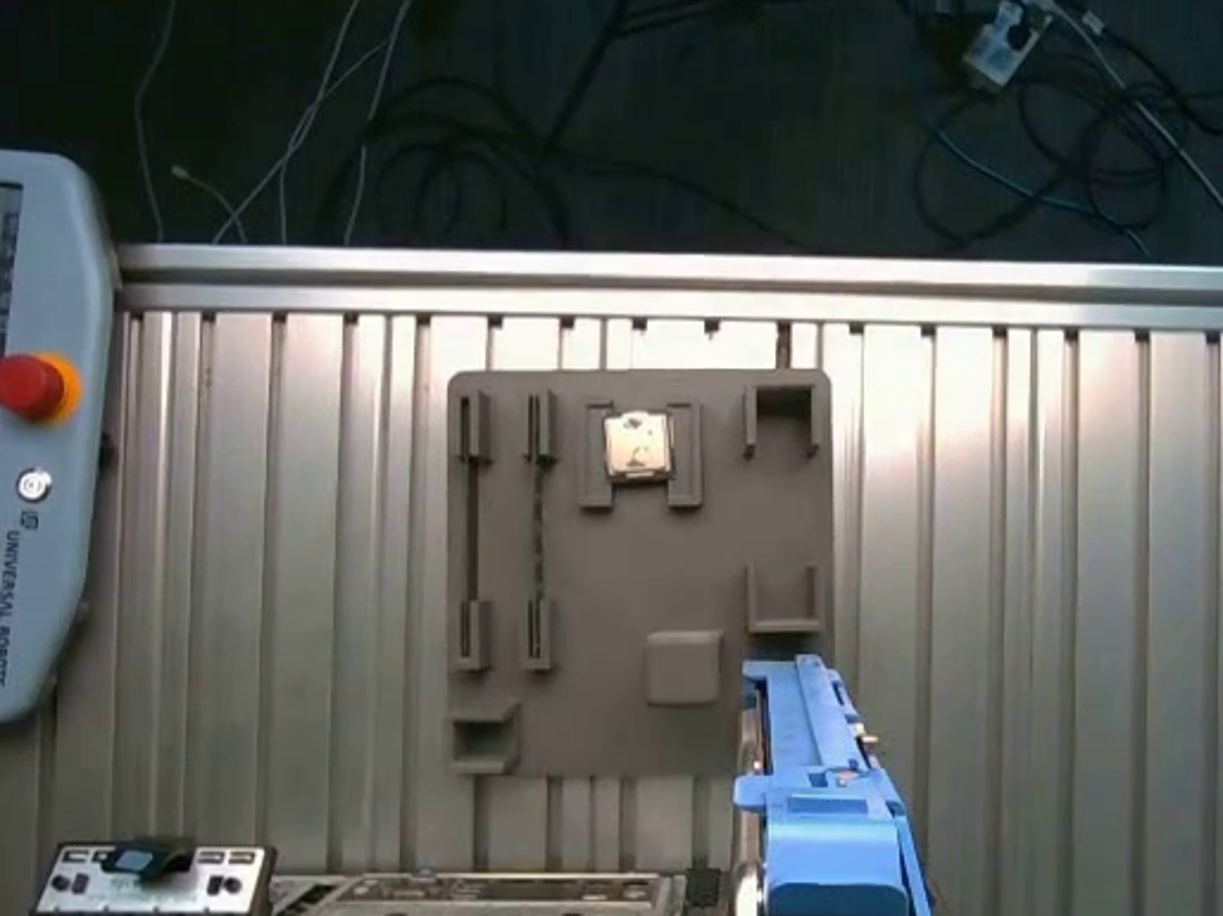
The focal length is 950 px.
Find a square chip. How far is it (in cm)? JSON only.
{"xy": [641, 443], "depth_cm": 49.5}
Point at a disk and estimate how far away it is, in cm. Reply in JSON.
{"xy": [826, 883], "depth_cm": 10.3}
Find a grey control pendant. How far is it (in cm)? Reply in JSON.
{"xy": [27, 443], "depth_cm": 47.7}
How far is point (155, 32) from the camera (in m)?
1.361
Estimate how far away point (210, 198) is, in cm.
135.9
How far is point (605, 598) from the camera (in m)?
0.505
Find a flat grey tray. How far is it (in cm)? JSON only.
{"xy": [636, 567], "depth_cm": 50.6}
